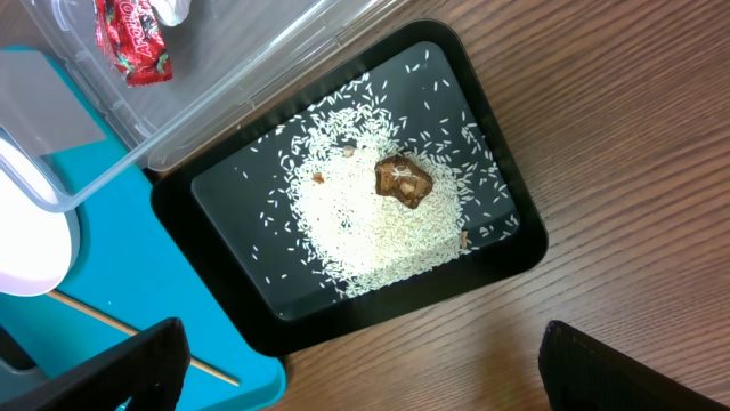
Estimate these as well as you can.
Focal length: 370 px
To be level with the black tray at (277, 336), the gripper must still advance 20 cm.
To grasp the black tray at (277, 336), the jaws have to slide left.
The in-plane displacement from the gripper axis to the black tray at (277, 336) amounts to 8 cm left and 19 cm down.
